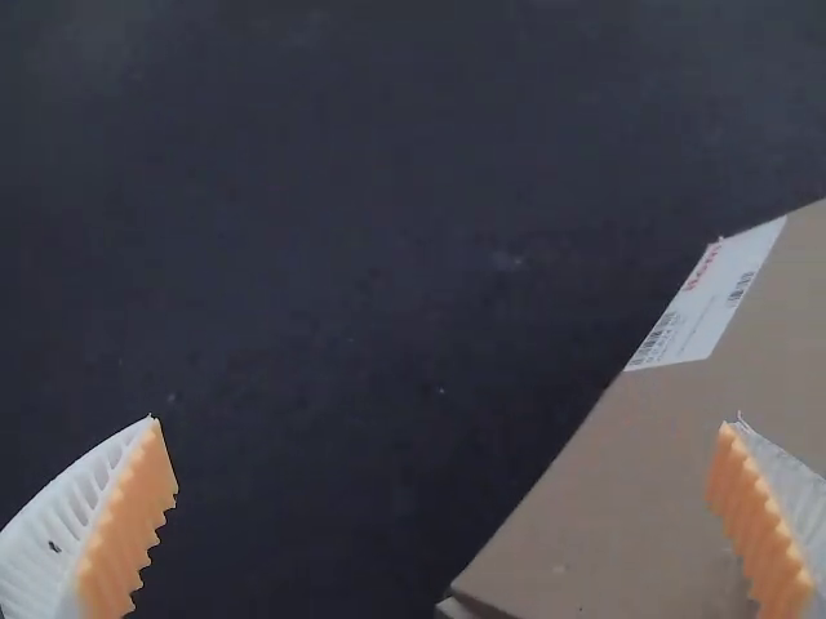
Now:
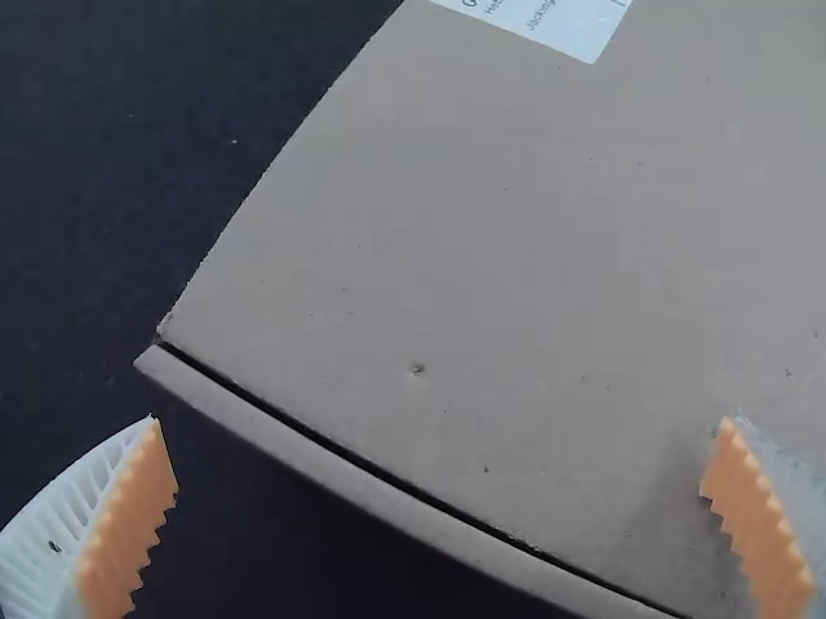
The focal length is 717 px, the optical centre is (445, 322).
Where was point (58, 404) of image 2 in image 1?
[276, 567]
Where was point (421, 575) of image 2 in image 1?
out of view
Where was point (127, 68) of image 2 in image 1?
[345, 289]
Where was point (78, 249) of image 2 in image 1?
[301, 448]
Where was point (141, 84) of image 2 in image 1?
[359, 310]
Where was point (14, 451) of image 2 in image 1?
[227, 594]
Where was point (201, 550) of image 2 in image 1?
out of view
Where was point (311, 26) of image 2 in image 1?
[508, 296]
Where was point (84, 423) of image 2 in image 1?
[300, 587]
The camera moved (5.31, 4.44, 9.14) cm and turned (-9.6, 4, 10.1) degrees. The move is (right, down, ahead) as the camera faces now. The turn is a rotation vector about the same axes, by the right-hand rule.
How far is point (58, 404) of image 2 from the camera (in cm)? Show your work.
In image 1: (276, 567)
Lens distortion: too large to triangulate
Depth ≈ 20.9 cm
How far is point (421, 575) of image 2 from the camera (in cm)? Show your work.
In image 1: out of view, so can't triangulate
Depth ≈ 19.2 cm
